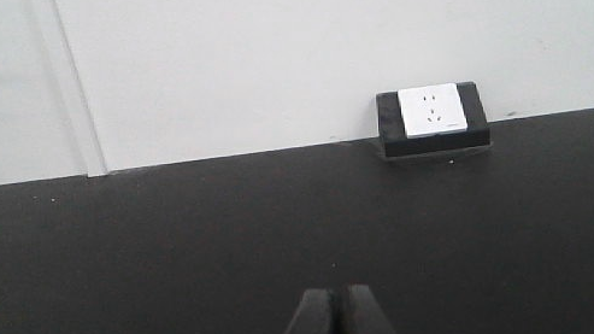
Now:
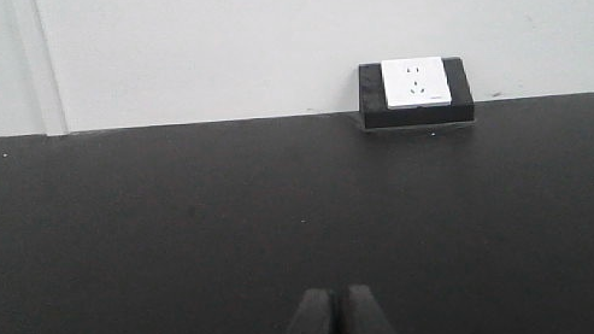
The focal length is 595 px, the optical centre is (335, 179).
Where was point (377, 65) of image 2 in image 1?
[394, 94]
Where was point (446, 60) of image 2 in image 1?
[460, 86]
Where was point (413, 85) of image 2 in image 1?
[430, 113]
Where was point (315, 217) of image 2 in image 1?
[343, 258]
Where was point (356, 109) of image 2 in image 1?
[376, 135]
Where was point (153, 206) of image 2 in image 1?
[194, 251]
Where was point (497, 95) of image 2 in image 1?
[511, 115]
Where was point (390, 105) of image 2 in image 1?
[409, 134]
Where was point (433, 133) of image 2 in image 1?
[451, 160]
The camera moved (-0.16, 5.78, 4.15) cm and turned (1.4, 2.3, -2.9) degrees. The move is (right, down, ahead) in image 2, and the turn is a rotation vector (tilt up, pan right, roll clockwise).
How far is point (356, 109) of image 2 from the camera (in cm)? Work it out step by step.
In image 1: (376, 135)
Lens distortion: small
Corrected for the turn = (376, 135) rotated by (-1.4, -2.3, 2.9) degrees = (354, 151)
Parallax in y = 151 - 109 = 42 px
Pixels from centre = 151 - 179 = -28 px
Depth = (focal length * move down - pixels from centre * move ahead) / parallax = (595 * 5.78 - (-28) * 4.15) / 42 = (3439.1 - (-116.2)) / 42 = 3555.3 / 42 = 84.7 cm
